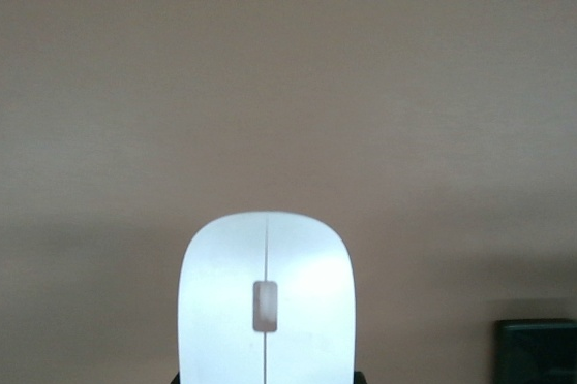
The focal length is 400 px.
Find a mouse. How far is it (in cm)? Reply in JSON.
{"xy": [267, 315], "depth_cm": 12.8}
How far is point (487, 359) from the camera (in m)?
0.377
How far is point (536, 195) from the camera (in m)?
0.350
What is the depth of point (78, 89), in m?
0.332
